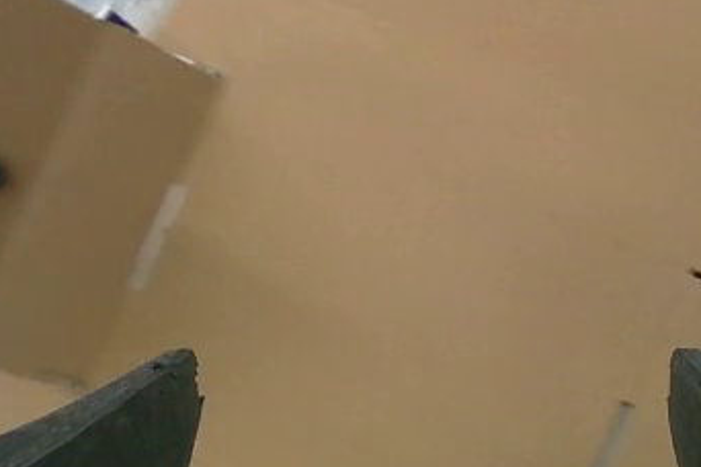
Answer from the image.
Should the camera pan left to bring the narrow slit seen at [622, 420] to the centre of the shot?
no
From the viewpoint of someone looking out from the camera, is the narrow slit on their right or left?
right
